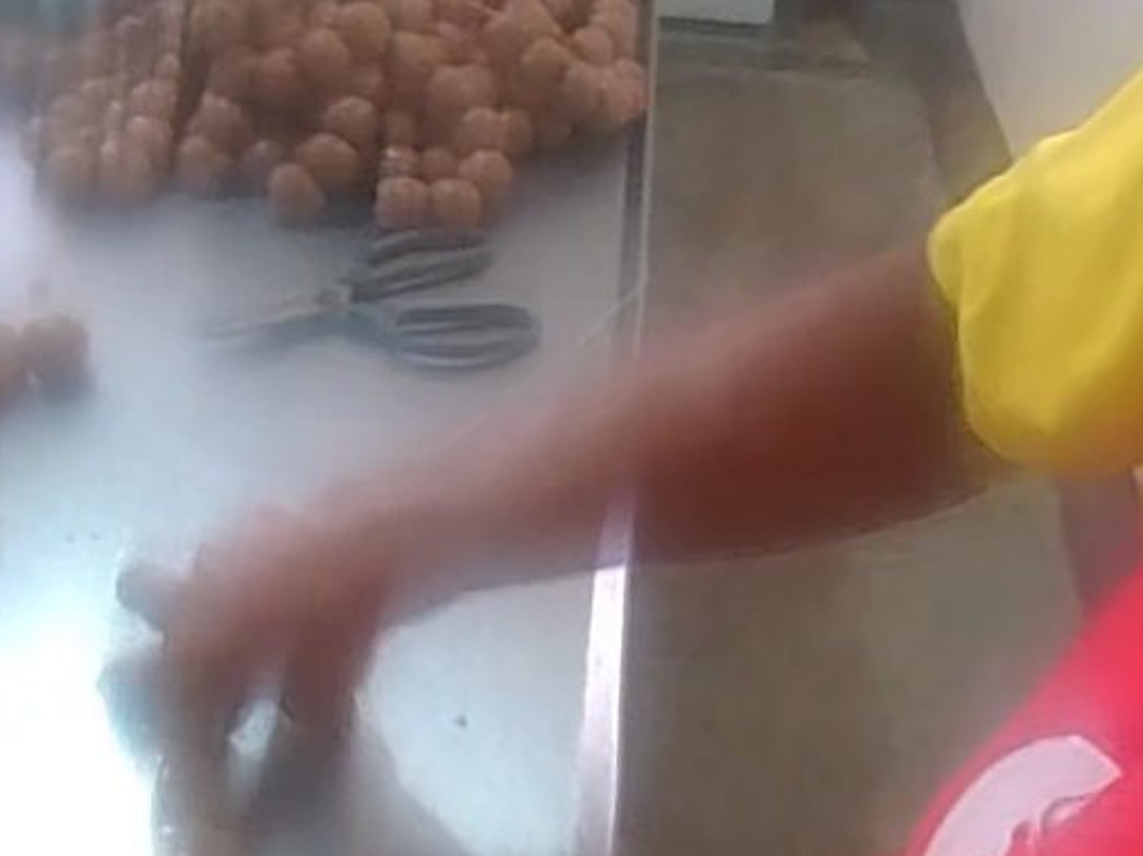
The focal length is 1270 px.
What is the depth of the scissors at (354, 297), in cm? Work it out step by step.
Edges: (215, 325), (532, 351)
Physical size across the line of sight ≈ 18.9 cm
Apparent size = √((532 − 215)² + (351 − 325)²) = 318 px
Depth = focal length × physical size ÷ apparent size = 1270 × 18.9 ÷ 318 = 75.5 cm
